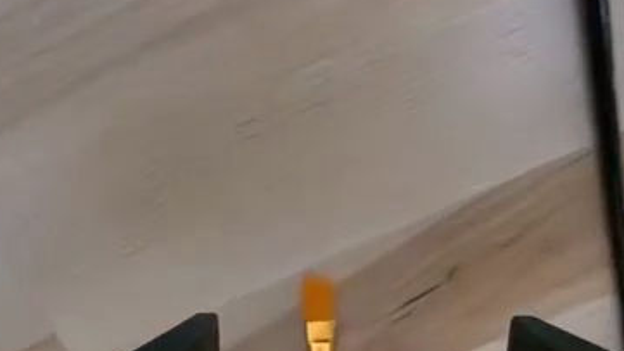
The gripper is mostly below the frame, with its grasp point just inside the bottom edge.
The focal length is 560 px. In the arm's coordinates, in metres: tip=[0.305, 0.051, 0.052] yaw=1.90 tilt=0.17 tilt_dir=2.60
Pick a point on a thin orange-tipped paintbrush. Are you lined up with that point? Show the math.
Thin orange-tipped paintbrush: pixel (318, 293)
Going straight down, the gripper lands at: (325, 279)
Error right in the image ≈ -0.003 m
Error up in the image ≈ -0.004 m
Image right, in the arm's axes = (cos(yaw), sin(yaw)) = (cos(1.90), sin(1.90)) = (-0.323, 0.946)
Image up, in the arm's axes = (-sin(yaw), cos(yaw)) = (-0.946, -0.323)
Move = error right × image right + error up × image up = -0.003 × (-0.323, 0.946) + (-0.004) × (-0.946, -0.323) = (0.005, -0.002) m
New position = tip + move = (0.305, 0.051) + (0.005, -0.002) = (0.310, 0.049) m
Distance to move = √(0.005² + (-0.002)²) = 0.005 m
Lined up (within 0.02 m)? 0.005 < 0.02, so yes
